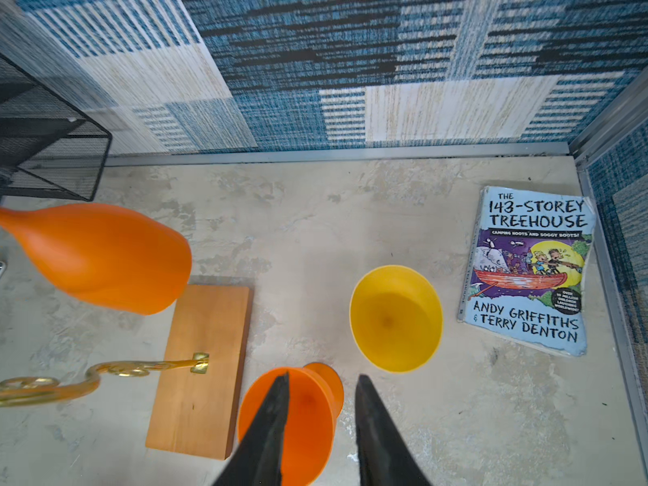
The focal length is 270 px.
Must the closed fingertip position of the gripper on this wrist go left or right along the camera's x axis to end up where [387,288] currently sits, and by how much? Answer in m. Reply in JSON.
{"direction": "right", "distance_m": 0.064}

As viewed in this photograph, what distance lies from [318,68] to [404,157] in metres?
0.20

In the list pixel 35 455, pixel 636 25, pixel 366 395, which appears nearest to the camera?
pixel 366 395

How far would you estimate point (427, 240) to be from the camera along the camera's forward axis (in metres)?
0.42

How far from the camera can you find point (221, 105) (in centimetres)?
45.2

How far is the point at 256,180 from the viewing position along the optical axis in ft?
1.65

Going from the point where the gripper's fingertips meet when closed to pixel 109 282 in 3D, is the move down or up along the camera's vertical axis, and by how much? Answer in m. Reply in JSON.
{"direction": "up", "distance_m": 0.022}

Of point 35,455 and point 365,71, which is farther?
point 35,455

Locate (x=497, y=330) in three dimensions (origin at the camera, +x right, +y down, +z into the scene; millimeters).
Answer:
(219, 103, 349)

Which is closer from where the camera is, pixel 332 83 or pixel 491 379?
pixel 491 379

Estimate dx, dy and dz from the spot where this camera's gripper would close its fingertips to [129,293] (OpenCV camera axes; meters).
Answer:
(-0.156, -0.012, 0.123)

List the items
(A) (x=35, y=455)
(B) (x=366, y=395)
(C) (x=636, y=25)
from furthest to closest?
(A) (x=35, y=455) → (C) (x=636, y=25) → (B) (x=366, y=395)

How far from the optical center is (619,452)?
1.037 ft

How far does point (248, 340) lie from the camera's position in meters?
0.42

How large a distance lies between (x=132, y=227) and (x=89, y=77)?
1.229 feet

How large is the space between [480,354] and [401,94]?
0.36 metres

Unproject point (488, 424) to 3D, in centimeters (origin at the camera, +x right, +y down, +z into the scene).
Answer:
(20.5, 21.0, 34.3)

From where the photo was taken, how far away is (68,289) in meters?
0.19

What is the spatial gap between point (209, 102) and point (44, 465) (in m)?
0.58

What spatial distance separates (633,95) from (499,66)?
0.17m

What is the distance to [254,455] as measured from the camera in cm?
6.3

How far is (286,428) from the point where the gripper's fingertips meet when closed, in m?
0.19

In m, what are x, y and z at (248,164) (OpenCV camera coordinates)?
(-0.144, -0.140, 0.517)

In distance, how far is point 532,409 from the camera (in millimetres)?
341

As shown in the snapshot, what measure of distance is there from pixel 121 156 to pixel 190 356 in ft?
1.47

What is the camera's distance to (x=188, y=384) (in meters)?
0.39

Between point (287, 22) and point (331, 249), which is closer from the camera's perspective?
point (287, 22)
